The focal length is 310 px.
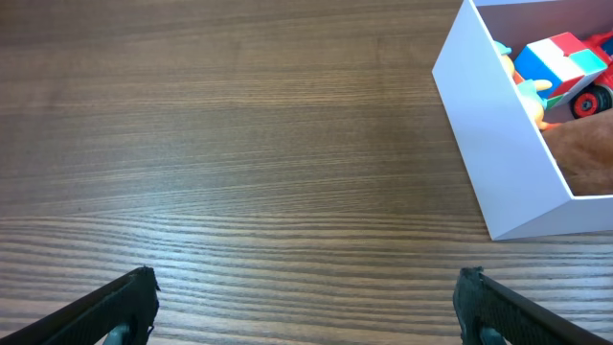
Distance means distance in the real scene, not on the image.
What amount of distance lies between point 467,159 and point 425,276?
0.11m

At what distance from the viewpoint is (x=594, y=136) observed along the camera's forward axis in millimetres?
221

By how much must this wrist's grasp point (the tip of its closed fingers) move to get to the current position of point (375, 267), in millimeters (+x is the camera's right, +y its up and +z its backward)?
(56, -42, -154)

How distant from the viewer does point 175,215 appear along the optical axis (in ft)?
0.90

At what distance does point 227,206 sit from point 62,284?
0.473 ft

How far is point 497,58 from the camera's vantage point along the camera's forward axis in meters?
0.22

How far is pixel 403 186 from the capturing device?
0.920 ft

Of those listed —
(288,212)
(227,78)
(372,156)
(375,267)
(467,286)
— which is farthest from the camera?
(227,78)

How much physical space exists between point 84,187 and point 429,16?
42.6 centimetres

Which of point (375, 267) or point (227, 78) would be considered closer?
point (375, 267)

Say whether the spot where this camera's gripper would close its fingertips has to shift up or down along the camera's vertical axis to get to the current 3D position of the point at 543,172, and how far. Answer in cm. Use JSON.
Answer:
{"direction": "up", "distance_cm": 3.5}

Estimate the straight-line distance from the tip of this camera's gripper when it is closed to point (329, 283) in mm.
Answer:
160

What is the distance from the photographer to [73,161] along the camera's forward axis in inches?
11.94

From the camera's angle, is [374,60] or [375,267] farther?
[374,60]

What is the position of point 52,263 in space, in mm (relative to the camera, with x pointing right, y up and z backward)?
(-215, -76, -259)

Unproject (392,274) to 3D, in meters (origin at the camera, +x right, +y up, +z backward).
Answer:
(0.067, -0.080, -0.246)

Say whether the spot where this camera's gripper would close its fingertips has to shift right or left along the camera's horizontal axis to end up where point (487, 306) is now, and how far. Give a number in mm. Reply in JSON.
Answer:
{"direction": "right", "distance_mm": 47}

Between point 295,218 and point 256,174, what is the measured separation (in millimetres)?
57

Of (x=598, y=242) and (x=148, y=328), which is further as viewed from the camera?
(x=598, y=242)

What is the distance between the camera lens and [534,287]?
238 millimetres

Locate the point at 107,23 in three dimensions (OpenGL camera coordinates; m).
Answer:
(-0.258, 0.194, -0.398)

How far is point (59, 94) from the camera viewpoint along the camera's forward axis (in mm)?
344

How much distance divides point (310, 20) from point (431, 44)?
0.15m

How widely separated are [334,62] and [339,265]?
0.733 feet

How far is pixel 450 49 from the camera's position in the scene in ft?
0.96

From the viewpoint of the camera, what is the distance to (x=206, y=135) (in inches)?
12.29

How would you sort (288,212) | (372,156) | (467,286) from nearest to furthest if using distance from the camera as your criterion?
(467,286), (288,212), (372,156)
